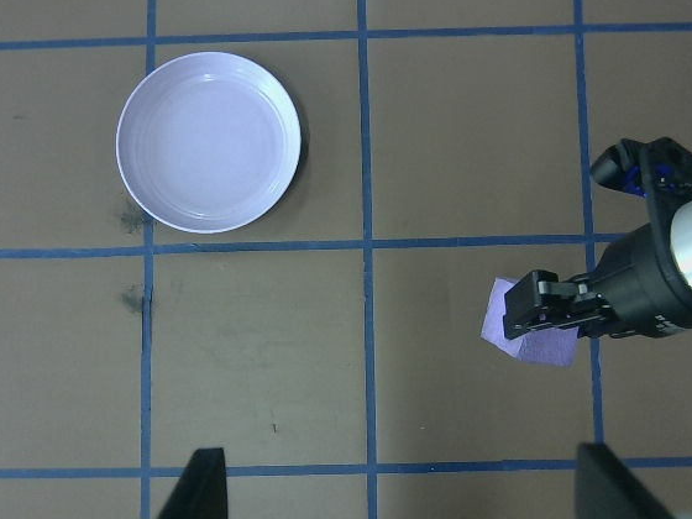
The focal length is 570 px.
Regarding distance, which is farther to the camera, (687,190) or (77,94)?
(77,94)

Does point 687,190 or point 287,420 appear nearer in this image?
point 687,190

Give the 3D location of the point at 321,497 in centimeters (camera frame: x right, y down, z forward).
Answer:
(-2.5, 24.8, 60.1)

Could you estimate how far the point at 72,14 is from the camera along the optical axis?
25.52 inches

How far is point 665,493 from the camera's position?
590 millimetres

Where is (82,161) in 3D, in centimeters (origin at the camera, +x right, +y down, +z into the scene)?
(-29.2, -10.9, 63.6)

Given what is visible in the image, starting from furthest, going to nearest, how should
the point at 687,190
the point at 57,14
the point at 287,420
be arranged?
the point at 57,14, the point at 287,420, the point at 687,190

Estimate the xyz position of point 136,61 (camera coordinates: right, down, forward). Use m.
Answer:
(-0.236, -0.223, 0.642)

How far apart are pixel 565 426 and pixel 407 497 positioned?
181mm

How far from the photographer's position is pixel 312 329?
0.61 meters

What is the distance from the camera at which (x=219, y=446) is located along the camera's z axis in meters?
0.61

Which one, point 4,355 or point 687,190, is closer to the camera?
point 687,190

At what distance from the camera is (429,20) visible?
2.081ft

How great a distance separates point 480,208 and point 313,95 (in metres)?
0.22

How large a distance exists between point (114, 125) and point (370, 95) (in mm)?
287

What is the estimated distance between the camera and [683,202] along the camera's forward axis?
36.8 centimetres

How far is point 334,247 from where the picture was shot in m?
0.62

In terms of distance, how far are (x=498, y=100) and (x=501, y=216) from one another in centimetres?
13.0

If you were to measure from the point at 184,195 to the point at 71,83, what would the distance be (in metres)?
0.19

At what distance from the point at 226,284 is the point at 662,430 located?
1.594ft

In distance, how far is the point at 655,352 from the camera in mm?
600

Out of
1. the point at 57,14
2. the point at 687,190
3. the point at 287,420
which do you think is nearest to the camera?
the point at 687,190

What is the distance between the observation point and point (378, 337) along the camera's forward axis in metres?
0.61
